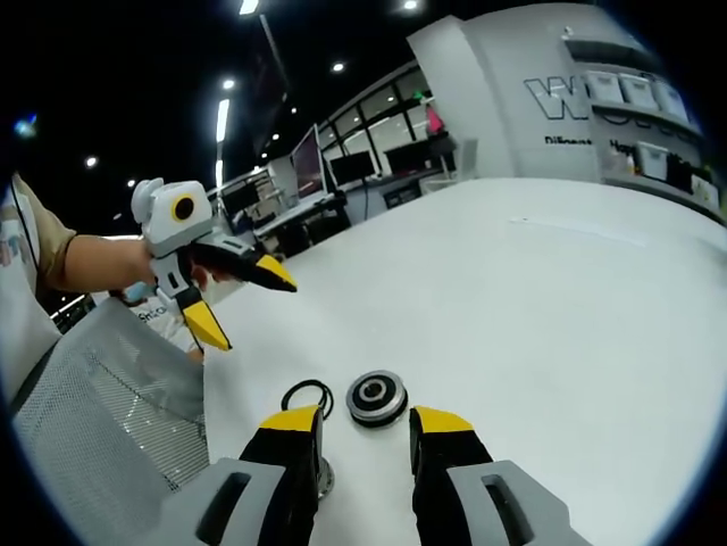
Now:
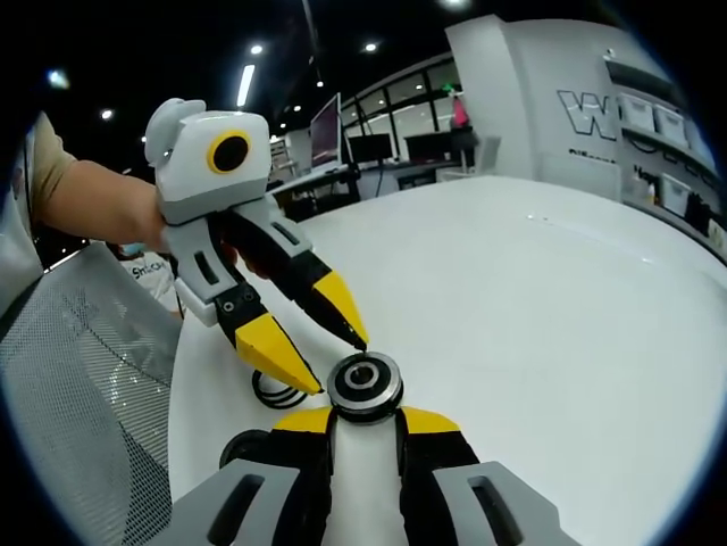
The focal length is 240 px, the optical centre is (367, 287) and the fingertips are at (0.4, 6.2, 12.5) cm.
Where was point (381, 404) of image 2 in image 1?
[393, 411]
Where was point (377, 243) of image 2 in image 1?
[370, 269]
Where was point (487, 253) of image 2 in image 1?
[473, 264]
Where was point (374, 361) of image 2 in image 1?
[381, 377]
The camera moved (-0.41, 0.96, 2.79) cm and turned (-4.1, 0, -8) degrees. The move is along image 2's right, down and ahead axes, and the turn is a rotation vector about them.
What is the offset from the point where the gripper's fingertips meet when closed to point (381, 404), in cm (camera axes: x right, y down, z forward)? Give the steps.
In image 1: (393, 411)
Lens distortion: too large to triangulate
Depth ≈ 11.1 cm
Right of the camera ≈ 0.7 cm
Down from the camera ≈ 5.9 cm
From the fingertips = (right, down, depth) − fingertips = (0.7, 5.9, 11.1) − (0.4, 6.2, 12.5) = (0.3, -0.3, -1.4) cm
Is that point where the fingertips would close? yes
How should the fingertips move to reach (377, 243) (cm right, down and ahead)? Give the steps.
In image 1: (370, 269)
Lens distortion: small
Corrected for the turn = (370, 269) rotated by (4.1, 0, 8) degrees = (374, 252)
Shift in y = 252 − 243 = 9 px, too small to triangulate
Depth ≈ 34.4 cm
Right of the camera = (x − centre x) × depth / focal length = (377 − 367) × 34.4 / 240 = 1.4 cm
Down from the camera = (y − centre y) × depth / focal length = (243 − 287) × 34.4 / 240 = -6.3 cm
From the fingertips = (right, down, depth) − fingertips = (1.4, -6.3, 34.4) − (0.4, 6.2, 12.5) = (1.0, -12.5, 21.9) cm
Is that point where the fingertips would close? no
